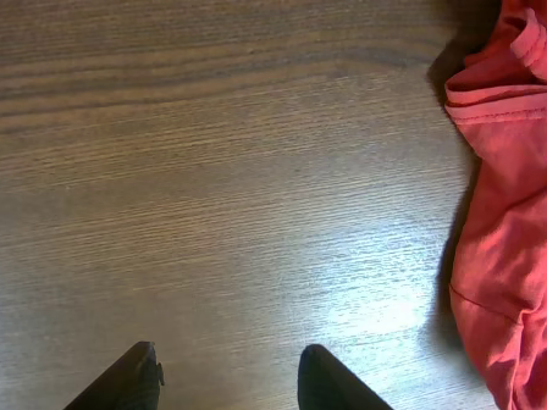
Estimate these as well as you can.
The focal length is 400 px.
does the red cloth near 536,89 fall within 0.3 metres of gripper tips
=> Yes.
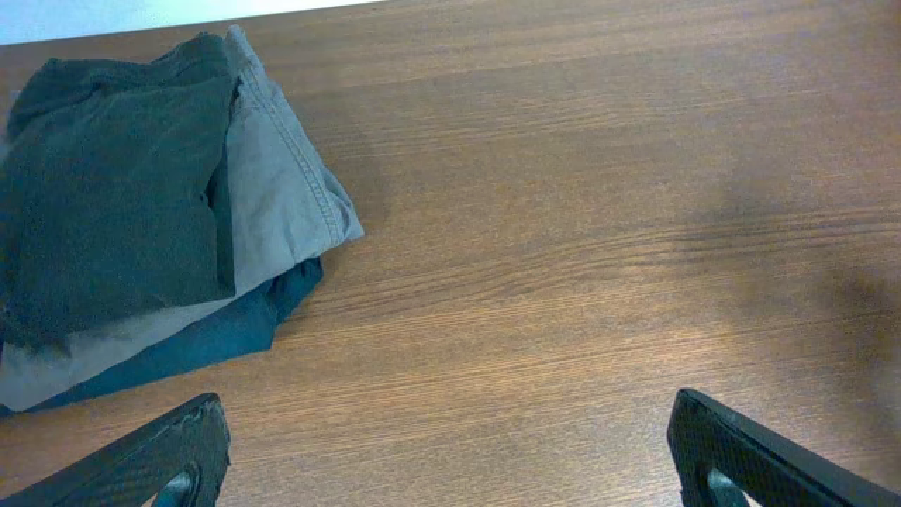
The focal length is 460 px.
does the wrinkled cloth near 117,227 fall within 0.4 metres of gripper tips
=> Yes.
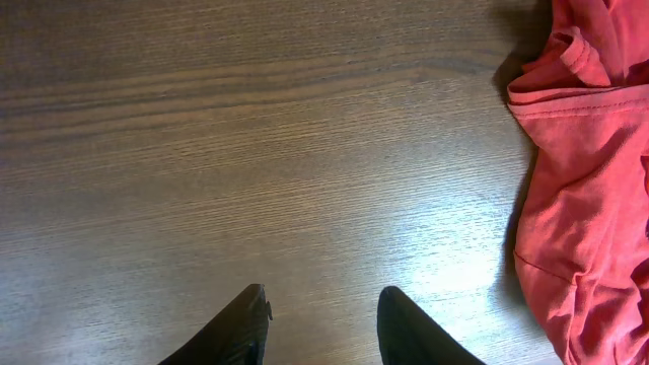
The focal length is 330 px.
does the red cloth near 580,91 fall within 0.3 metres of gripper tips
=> Yes.
